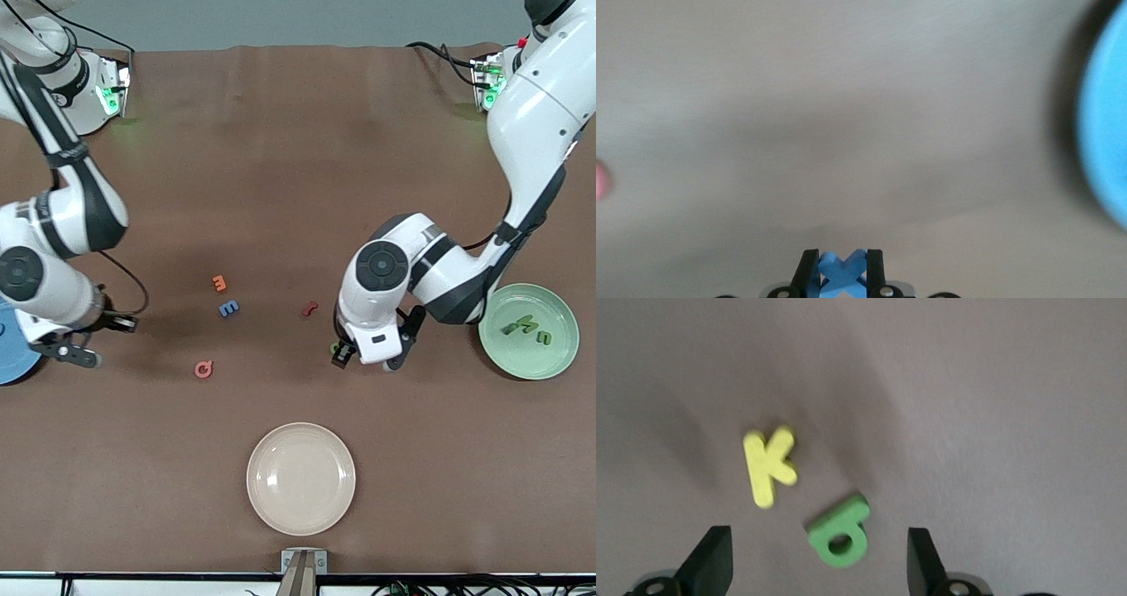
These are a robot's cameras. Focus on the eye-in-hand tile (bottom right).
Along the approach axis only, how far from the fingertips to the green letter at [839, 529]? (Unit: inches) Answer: 1.1 inches.
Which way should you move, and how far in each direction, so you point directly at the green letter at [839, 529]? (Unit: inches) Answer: Right 0.3 inches; up 0.0 inches.
